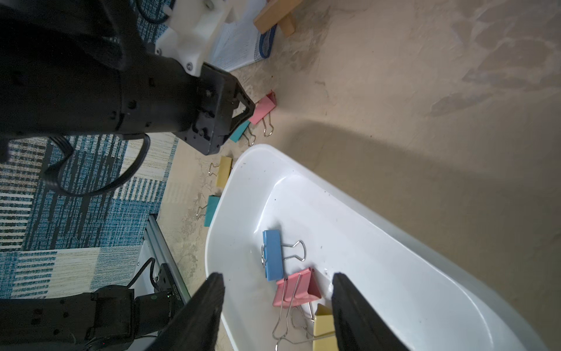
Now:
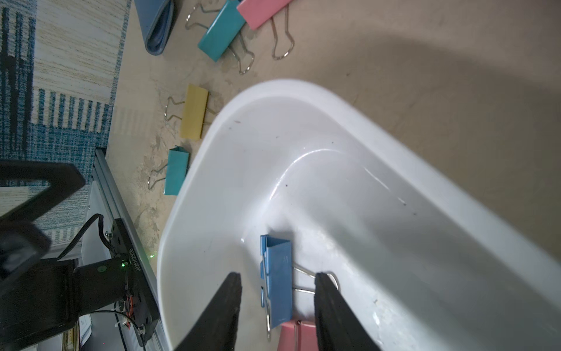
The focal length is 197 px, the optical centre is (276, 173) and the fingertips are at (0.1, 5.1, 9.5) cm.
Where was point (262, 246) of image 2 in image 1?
[263, 237]
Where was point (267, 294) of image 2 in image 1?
[267, 267]
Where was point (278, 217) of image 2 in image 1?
[271, 218]
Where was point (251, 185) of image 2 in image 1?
[254, 200]
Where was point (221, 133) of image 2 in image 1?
[237, 170]
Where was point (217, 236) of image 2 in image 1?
[237, 235]
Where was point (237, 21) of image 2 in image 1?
[246, 122]
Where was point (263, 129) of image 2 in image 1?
[256, 167]
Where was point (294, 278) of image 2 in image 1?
[283, 252]
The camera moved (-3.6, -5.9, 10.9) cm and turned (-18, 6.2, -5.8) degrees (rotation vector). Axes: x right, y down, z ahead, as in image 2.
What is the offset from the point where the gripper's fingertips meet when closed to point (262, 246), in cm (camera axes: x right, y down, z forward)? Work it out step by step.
Match in image 1: (263, 237)
Lens distortion: small
Without the rotation = (263, 237) rotated by (18, -6.2, 5.8) degrees = (239, 171)
Shift in y = 171 - 246 = -75 px
Pixels from centre = 171 - 173 = -2 px
Depth = (focal length · move down - pixels from centre · move ahead) / shift = (197 · (-5.9) - (-2) · 10.9) / (-75) = (-1162.3 - (-21.8)) / (-75) = -1140.5 / (-75) = 15.2 cm
Right of the camera ≈ -1.1 cm
Down from the camera ≈ 5.2 cm
From the fingertips = (right, down, depth) - fingertips = (-1.1, 5.2, 15.2) - (0.1, 5.1, 9.5) = (-1.2, 0.1, 5.7) cm
Between the fingers? no
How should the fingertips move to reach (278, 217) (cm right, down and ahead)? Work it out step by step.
Match in image 1: (271, 218)
Lens distortion: small
Without the rotation = (271, 218) rotated by (18, -6.2, 5.8) degrees = (248, 154)
Shift in y = 154 - 217 = -63 px
Pixels from centre = 154 - 173 = -19 px
Depth = (focal length · move down - pixels from centre · move ahead) / shift = (197 · (-5.9) - (-19) · 10.9) / (-63) = (-1162.3 - (-207.1)) / (-63) = -955.2 / (-63) = 15.2 cm
Right of the camera ≈ 0.2 cm
Down from the camera ≈ 3.2 cm
From the fingertips = (right, down, depth) - fingertips = (0.2, 3.2, 15.2) - (0.1, 5.1, 9.5) = (0.1, -1.9, 5.7) cm
Between the fingers? no
